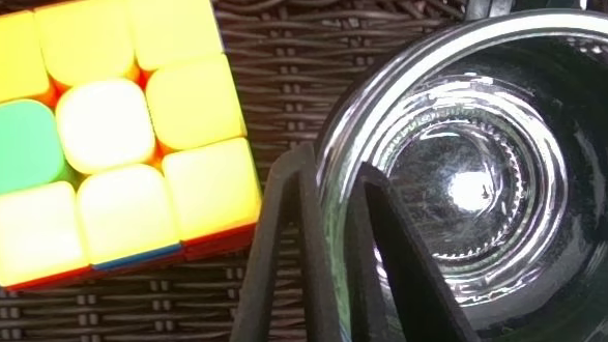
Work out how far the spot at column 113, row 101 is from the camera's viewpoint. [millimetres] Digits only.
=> 137
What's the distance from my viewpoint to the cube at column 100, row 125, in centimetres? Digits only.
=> 13.5
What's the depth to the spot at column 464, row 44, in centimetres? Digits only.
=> 11.0
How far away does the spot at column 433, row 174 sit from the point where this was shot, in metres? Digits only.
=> 0.140
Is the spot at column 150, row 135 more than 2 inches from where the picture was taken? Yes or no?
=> yes
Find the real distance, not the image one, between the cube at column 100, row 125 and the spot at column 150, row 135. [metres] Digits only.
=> 0.010
